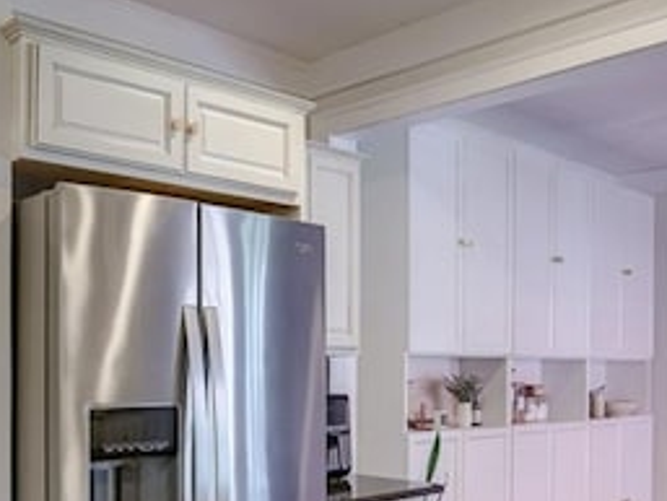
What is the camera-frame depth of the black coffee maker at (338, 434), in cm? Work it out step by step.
Edge pixels: (338, 393), (339, 481)
Real span parallel to the image plane ≈ 35.9 cm
Apparent span = √((339 − 338)² + (481 − 393)²) = 88 px
Focal length ≈ 790 px
Depth = focal length × real span / apparent span = 790 × 35.9 / 88 = 322.3 cm
